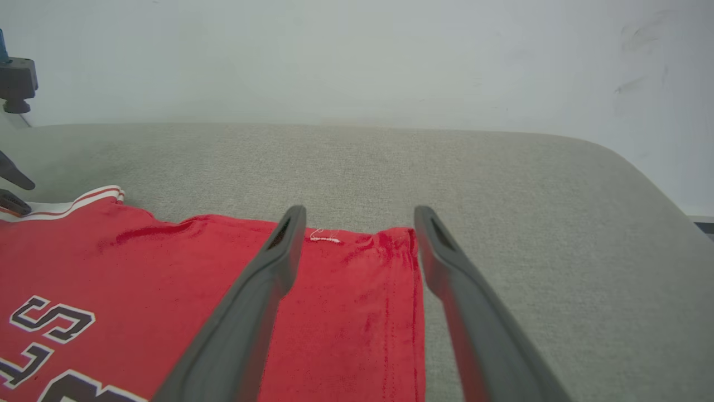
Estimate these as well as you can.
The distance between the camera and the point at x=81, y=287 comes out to 0.20 metres.
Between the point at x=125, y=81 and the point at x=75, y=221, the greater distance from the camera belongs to the point at x=125, y=81.
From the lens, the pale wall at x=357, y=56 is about 0.49 metres away.
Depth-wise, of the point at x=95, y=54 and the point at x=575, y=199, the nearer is the point at x=575, y=199.
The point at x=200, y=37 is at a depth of 0.50 metres.
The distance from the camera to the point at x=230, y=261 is 0.22 metres.
